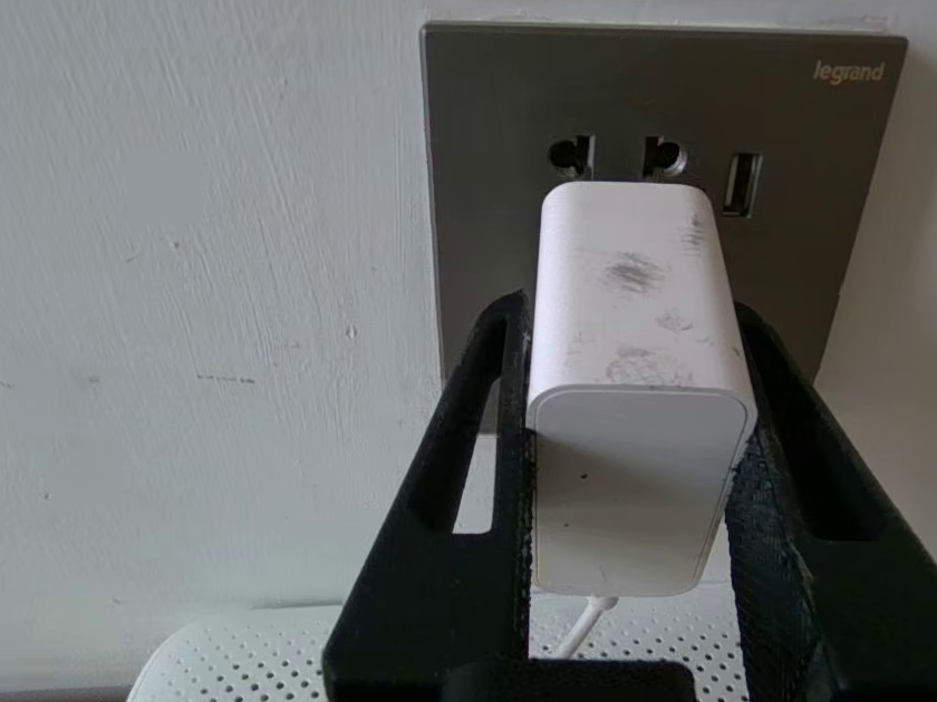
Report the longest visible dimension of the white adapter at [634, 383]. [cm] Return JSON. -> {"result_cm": 7.2}
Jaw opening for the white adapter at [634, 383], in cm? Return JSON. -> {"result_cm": 3.0}
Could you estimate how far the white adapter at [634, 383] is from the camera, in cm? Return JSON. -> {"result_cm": 9.3}
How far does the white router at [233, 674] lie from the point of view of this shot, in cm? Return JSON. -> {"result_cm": 19.5}
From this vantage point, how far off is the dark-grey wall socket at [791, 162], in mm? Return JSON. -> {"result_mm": 140}
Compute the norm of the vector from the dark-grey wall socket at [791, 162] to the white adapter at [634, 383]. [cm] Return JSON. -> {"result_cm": 7.2}
